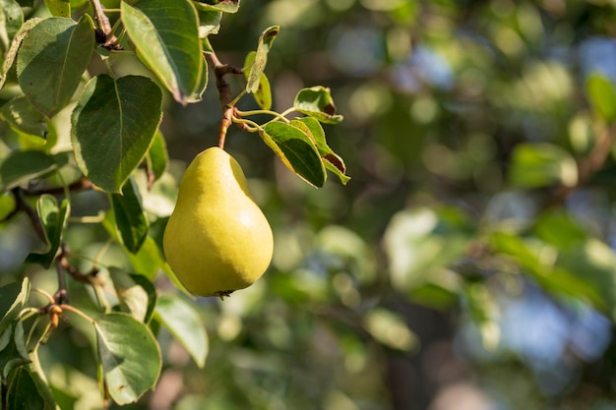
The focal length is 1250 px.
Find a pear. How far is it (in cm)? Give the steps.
Position in the image: (217, 229)
Endpoints: (210, 148), (221, 296)
Size in the image = √((221 − 210)² + (296 − 148)²) = 148 px
True size ≈ 9.3 cm
Distance from the camera = focal length × true size / size in the image = 1250 × 9.3 / 148 = 78.5 cm
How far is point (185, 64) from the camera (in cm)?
72.4
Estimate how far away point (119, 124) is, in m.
0.771
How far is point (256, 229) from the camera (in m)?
0.788
